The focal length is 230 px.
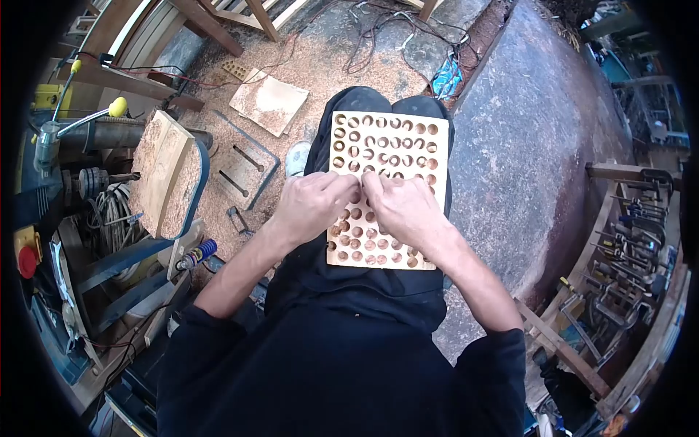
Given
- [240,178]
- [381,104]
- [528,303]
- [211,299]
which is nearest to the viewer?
[211,299]

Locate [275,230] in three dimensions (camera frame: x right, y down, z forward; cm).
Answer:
(-10.6, 2.2, 27.5)

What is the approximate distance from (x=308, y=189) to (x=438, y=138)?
0.654ft

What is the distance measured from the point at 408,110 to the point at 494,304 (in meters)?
0.33

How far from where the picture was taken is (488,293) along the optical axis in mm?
264

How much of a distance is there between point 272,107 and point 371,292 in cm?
69.1

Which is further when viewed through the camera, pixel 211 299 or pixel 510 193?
pixel 510 193

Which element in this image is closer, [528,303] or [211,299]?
[211,299]

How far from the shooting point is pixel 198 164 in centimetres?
35.1

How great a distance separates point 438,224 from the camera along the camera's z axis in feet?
0.87

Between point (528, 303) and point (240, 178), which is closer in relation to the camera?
point (240, 178)

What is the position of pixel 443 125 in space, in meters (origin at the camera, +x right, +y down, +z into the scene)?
(0.127, -0.131, 0.299)

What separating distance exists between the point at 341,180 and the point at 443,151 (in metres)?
0.16

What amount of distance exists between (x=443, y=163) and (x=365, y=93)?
166 millimetres

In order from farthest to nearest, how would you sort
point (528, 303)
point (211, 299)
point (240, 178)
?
point (528, 303), point (240, 178), point (211, 299)

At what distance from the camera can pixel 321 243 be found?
34.5 cm

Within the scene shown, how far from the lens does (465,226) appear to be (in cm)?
79.8

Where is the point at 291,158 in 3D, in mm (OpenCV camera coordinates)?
(-227, -186, 726)

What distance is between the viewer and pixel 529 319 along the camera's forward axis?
2.203ft

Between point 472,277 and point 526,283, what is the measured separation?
91.5 cm

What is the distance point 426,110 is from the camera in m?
0.32

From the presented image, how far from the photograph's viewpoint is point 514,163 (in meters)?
0.75

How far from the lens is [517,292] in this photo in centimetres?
84.0
